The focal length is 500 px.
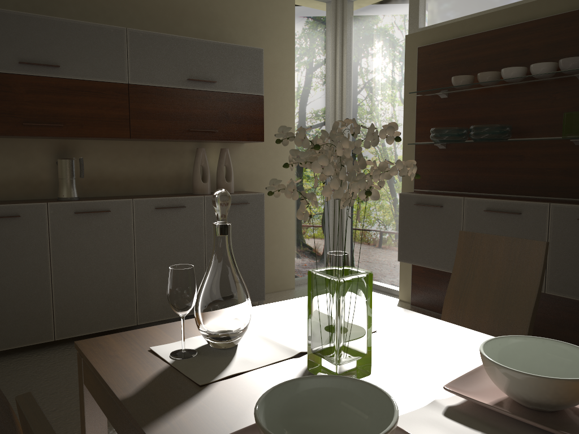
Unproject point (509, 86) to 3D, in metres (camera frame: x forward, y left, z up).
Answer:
(3.61, -1.59, 0.94)

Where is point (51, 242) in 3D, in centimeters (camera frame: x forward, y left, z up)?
(343, 163, -18)

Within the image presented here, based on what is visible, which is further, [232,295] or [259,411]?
[232,295]

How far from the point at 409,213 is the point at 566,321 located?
1323 millimetres

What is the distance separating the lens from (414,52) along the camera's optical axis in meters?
4.35

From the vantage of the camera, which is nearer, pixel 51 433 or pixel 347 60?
pixel 51 433

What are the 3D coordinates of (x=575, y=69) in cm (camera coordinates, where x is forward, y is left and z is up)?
(300, -171, 88)

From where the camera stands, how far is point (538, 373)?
1.09 meters

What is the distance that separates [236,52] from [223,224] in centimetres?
311

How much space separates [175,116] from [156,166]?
0.52 meters

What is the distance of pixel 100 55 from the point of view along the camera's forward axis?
138 inches

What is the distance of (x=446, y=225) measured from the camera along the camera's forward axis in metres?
3.72

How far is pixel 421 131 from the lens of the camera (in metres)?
4.29

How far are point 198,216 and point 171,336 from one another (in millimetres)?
2640

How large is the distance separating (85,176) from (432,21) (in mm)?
3145

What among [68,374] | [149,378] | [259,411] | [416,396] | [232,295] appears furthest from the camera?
[68,374]

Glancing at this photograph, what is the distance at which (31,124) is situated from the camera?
3265mm

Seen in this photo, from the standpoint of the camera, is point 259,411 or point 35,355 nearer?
point 259,411

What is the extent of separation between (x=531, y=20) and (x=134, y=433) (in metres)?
3.61

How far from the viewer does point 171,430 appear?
947mm

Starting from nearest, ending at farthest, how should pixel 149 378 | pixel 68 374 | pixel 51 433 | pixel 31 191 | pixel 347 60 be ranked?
pixel 51 433, pixel 149 378, pixel 68 374, pixel 31 191, pixel 347 60

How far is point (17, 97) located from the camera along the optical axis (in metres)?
3.23

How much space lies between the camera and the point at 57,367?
316 centimetres
